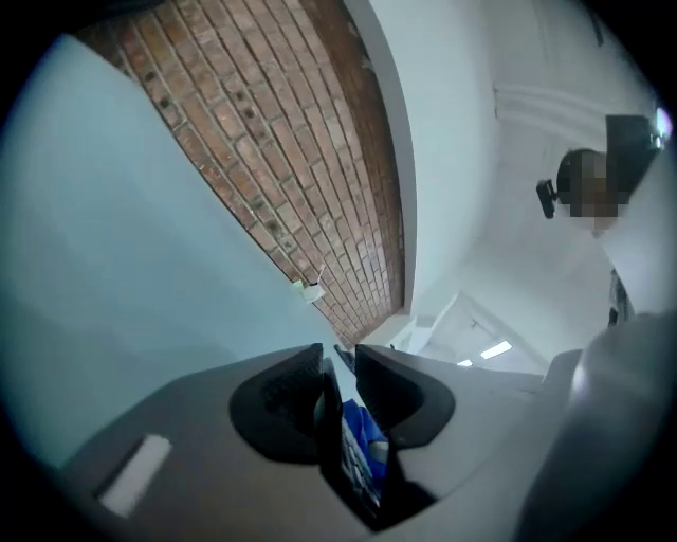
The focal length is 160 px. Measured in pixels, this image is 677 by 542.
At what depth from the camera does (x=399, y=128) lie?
470 mm

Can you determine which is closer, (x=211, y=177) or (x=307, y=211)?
(x=211, y=177)

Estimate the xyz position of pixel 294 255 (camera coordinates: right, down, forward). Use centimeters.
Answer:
(-18.1, -5.5, 64.1)

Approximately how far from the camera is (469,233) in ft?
4.525

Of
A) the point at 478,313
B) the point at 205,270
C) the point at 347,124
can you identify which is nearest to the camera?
the point at 205,270

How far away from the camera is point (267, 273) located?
0.436 m

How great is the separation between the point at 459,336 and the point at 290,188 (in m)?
4.450

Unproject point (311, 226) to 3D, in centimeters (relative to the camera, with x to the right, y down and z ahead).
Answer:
(-10.7, -17.0, 61.3)

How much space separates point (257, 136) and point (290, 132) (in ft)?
0.329

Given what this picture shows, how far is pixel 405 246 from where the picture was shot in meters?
0.968

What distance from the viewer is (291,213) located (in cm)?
54.1

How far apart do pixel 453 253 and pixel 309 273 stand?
1.414 meters

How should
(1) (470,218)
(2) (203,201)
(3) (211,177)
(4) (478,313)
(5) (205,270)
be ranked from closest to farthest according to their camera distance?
(5) (205,270) < (2) (203,201) < (3) (211,177) < (1) (470,218) < (4) (478,313)

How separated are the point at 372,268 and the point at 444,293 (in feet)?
4.047

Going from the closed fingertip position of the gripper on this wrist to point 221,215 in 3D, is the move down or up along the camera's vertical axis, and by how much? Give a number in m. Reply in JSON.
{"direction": "up", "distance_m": 0.190}

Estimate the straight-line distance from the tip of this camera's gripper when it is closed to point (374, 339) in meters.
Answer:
1.624

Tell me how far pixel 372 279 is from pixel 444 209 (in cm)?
65.5

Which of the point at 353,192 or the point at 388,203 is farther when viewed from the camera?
the point at 388,203

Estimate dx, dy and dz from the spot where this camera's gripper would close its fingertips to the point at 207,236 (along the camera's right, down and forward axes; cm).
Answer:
(-22.4, -10.7, 10.9)

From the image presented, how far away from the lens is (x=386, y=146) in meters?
0.582

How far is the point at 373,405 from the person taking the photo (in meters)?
0.077

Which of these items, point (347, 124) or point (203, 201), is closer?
point (203, 201)

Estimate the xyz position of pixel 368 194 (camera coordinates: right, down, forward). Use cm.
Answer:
(13.5, -33.8, 67.6)

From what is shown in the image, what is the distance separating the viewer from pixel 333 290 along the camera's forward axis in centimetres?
90.3

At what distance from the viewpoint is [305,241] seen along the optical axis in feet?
2.085

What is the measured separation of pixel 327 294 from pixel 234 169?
719 millimetres

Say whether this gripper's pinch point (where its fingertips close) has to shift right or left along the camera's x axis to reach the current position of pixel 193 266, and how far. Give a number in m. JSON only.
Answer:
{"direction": "left", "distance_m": 0.176}
